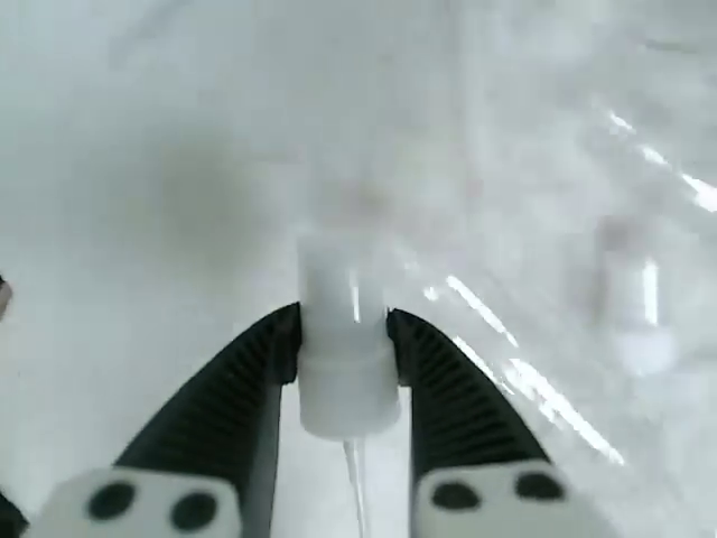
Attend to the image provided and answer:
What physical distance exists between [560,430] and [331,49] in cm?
15.6

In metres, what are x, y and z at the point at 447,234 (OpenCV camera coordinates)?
(0.026, -0.012, 0.169)

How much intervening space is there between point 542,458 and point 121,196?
0.143 m

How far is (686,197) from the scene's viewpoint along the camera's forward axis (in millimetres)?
170

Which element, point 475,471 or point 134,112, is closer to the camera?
point 475,471

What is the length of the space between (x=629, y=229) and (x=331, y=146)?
10.3 cm

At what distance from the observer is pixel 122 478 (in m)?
0.074

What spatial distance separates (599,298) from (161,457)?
150 mm

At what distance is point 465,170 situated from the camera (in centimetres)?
16.4

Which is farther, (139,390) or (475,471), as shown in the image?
(139,390)

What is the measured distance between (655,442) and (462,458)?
0.143m

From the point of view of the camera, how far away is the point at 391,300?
173 millimetres

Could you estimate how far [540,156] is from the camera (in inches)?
6.44

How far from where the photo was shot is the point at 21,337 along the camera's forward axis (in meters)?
0.170

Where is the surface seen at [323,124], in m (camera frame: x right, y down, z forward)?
(-0.015, -0.046, 0.162)

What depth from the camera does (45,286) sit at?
167 millimetres

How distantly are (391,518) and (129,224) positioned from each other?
5.62 inches

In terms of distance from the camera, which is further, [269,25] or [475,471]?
[269,25]

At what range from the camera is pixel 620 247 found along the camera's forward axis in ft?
0.564

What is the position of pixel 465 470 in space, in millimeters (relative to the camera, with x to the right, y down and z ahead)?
(15, 32, 81)

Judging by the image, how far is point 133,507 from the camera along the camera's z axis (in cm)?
6.8
